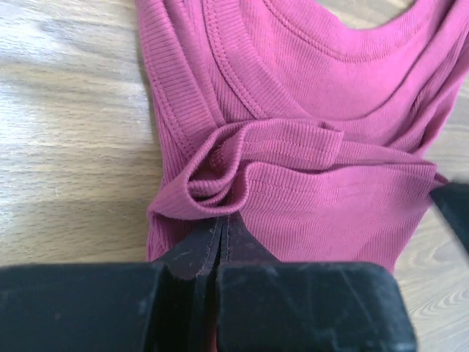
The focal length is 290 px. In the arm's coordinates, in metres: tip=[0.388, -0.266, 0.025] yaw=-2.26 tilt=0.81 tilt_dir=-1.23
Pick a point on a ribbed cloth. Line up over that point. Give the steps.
Ribbed cloth: at (300, 119)
Spot straight below the gripper: (220, 208)
Offset right in the image ≈ 0.043 m
Offset up in the image ≈ 0.047 m
Image right, in the arm's axes = (cos(yaw), sin(yaw)) = (cos(-2.26), sin(-2.26)) = (-0.636, -0.772)
Image up, in the arm's axes = (-sin(yaw), cos(yaw)) = (0.772, -0.636)
Move = offset right · image right + offset up · image up = 0.043 · (-0.636, -0.772) + 0.047 · (0.772, -0.636) = (0.009, -0.063) m
New position = tip + move = (0.388, -0.266) + (0.009, -0.063) = (0.397, -0.329) m
Distance to move = √(0.009² + (-0.063)²) = 0.064 m
Lined up already (within 0.02 m)? 0.064 ≥ 0.02, so no
